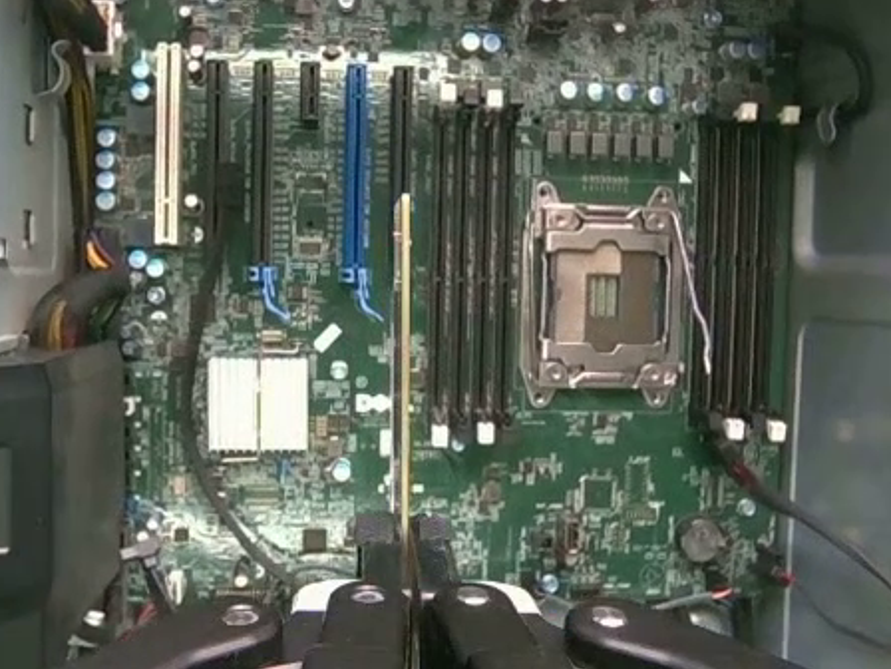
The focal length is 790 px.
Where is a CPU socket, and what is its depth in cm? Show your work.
Position in the image: (603, 275)
Endpoints: (602, 206), (602, 389)
Size in pixels = 389 - 206 = 183 px
Physical size ≈ 8.4 cm
Depth = focal length * physical size / size in pixels = 790 * 8.4 / 183 = 36.3 cm
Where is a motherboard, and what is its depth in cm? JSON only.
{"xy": [498, 216], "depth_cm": 35.5}
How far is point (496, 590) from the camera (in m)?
0.11
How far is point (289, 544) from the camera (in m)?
0.36
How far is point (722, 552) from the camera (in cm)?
36.7
